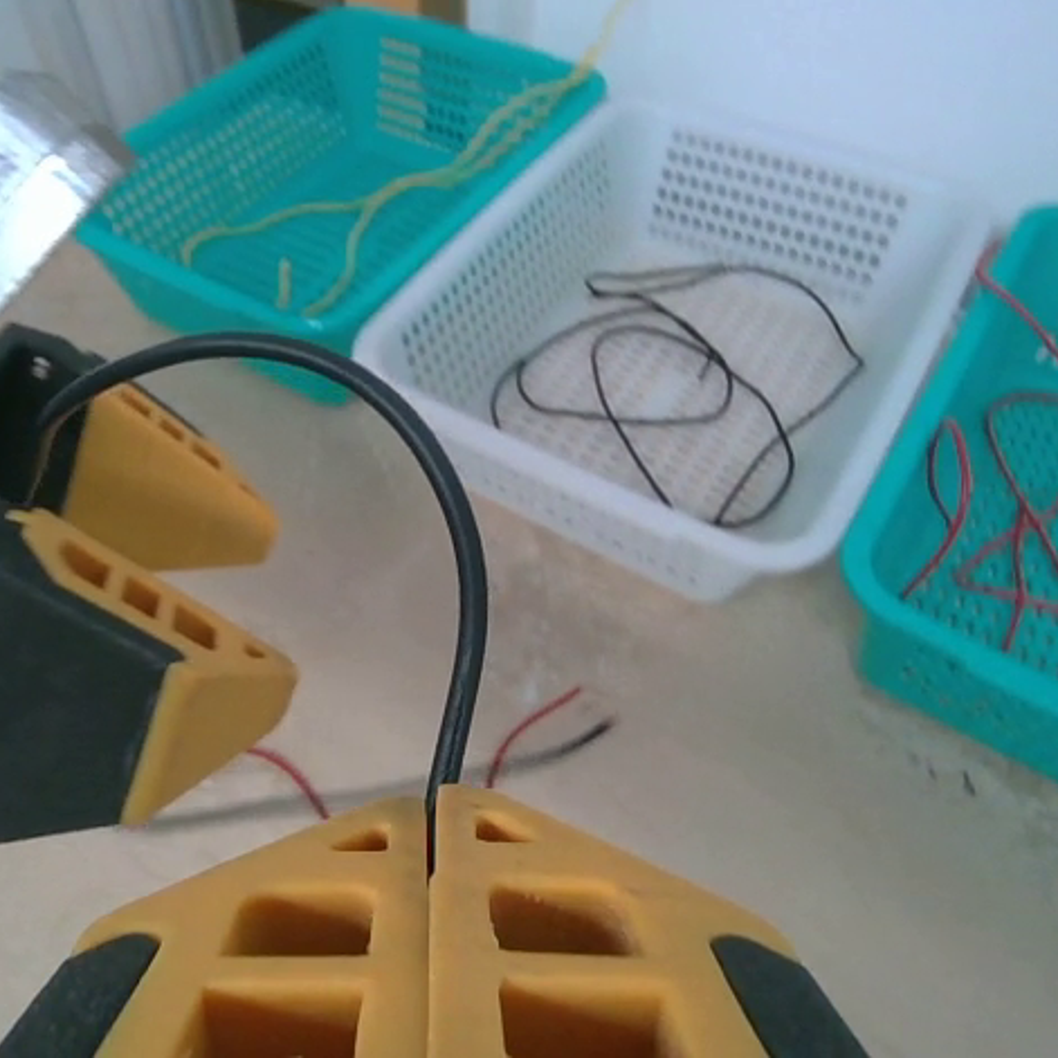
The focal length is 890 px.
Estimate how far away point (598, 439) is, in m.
0.562
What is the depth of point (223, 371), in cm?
62.4
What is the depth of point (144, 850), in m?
0.424
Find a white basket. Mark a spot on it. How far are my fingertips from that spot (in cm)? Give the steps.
Where the fingertips would meet: pixel (437, 832), depth ≈ 9.4 cm
White basket: pixel (648, 187), depth ≈ 65.5 cm
Forward = object depth − fingertip depth = 65.5 − 9.4 = 56.1 cm
Right of the fingertips ≈ 16.1 cm
Down from the fingertips ≈ -27.6 cm
Straight-line distance = √(forward² + right² + down²) = √(56.1² + 16.1² + (-27.6)²) = 64.6 cm
